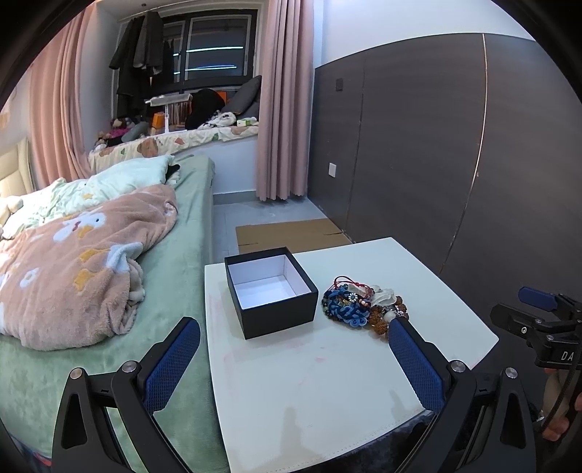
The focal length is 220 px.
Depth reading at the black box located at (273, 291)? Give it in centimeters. 36 cm
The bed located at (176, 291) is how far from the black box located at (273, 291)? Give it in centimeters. 17 cm
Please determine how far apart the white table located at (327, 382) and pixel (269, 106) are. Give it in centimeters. 165 cm
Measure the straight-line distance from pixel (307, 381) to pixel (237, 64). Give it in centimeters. 291 cm
